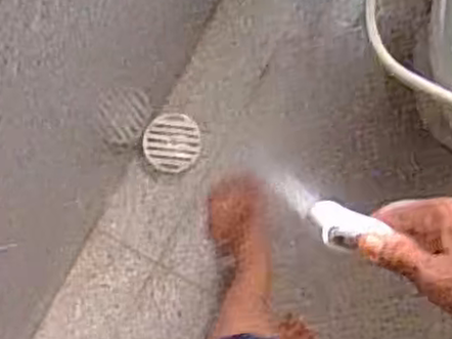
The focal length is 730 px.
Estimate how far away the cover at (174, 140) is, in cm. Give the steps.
Endpoints: (171, 112), (171, 174)
Physical size ≈ 9.2 cm
Size in the image = 174 - 112 = 62 px
Depth = focal length * physical size / size in the image = 730 * 9.2 / 62 = 108.3 cm
